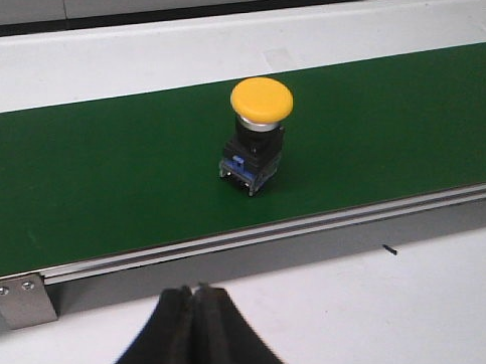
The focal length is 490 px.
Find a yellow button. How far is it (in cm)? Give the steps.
Location: (263, 100)
Edges: (230, 100), (292, 100)
Span in pixels = 292 − 230 = 62 px
Real span ≈ 3.6 cm
Depth = focal length × real span / span in pixels = 490 × 3.6 / 62 = 28.5 cm
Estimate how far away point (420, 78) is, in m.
0.432
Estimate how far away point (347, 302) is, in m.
0.380
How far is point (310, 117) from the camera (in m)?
0.400
